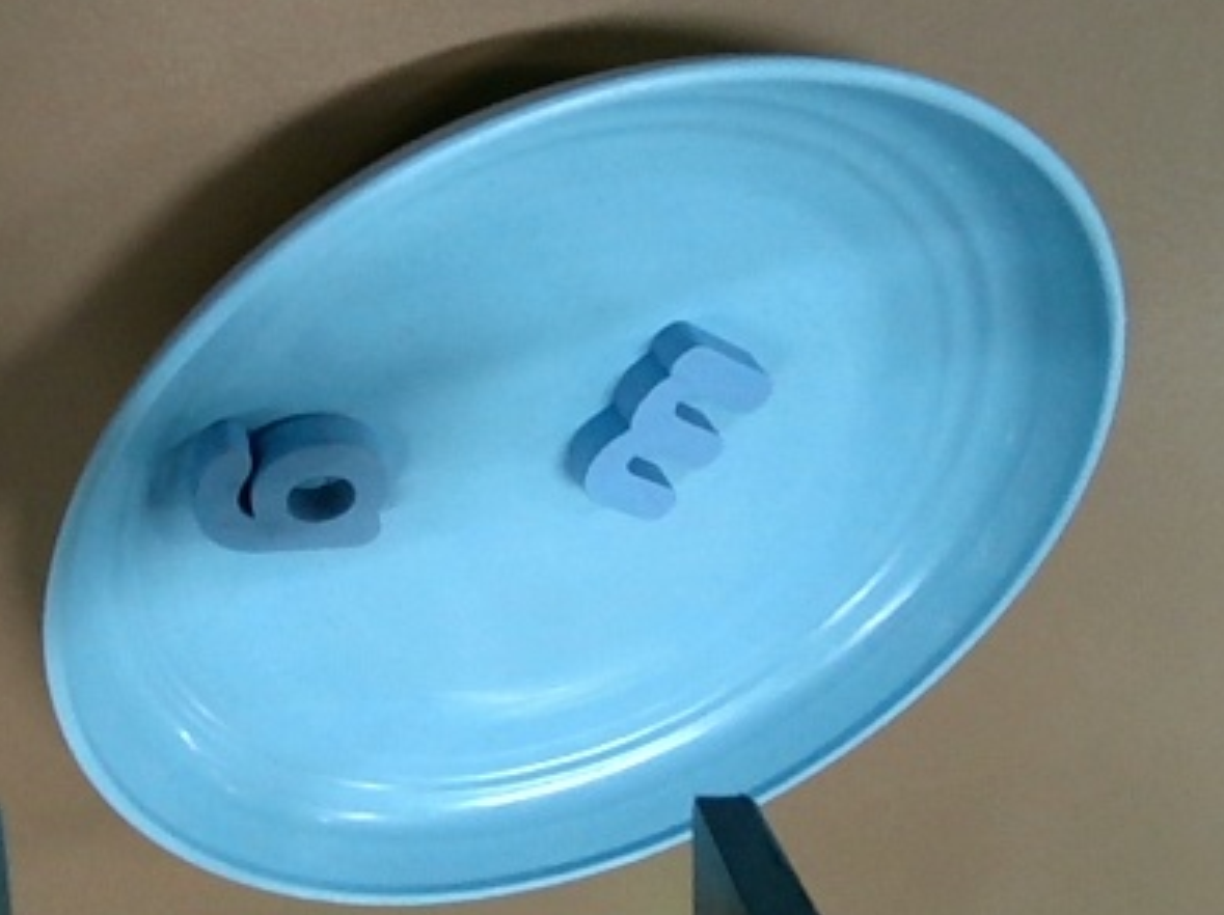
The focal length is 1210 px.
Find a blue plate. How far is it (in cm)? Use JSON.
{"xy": [484, 701], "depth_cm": 25.4}
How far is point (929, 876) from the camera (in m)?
0.392
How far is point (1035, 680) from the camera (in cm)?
33.1
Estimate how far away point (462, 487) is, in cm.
21.8
